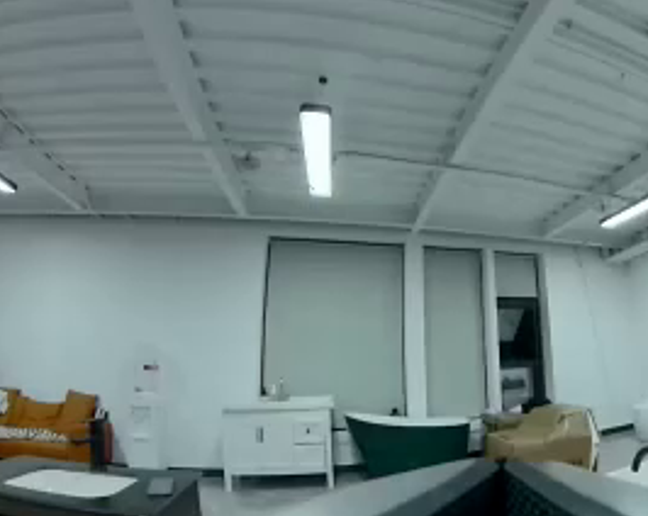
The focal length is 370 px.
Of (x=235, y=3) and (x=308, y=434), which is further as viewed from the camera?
(x=308, y=434)

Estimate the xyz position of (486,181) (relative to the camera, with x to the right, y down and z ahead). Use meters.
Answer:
(1.490, -0.769, 3.255)

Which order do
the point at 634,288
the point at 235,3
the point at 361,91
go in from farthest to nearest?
the point at 634,288
the point at 361,91
the point at 235,3

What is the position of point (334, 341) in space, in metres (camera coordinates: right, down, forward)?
(0.092, 0.902, 4.058)

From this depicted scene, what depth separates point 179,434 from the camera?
376.9 centimetres

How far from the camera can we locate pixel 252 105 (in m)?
2.719

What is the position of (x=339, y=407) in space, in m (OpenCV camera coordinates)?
(0.095, 1.580, 3.865)

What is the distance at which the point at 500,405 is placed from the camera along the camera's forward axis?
3.716m

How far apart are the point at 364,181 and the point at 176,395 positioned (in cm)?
286.6

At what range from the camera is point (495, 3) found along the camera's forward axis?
60.93 inches

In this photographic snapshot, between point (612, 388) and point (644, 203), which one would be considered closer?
point (644, 203)

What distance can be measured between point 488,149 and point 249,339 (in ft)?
9.868

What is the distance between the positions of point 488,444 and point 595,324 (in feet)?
7.987

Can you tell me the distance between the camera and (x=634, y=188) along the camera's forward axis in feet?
8.557

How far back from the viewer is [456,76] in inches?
83.64

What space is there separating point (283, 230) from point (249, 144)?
4.425 feet

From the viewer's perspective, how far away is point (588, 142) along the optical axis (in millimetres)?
2367

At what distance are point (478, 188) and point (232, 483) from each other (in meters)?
3.748

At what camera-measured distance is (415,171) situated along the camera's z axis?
334.4 centimetres

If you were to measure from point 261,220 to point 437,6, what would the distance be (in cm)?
312.0

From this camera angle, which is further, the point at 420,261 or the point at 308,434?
the point at 420,261

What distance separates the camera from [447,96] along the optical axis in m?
2.315

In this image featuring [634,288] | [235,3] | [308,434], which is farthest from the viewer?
[634,288]
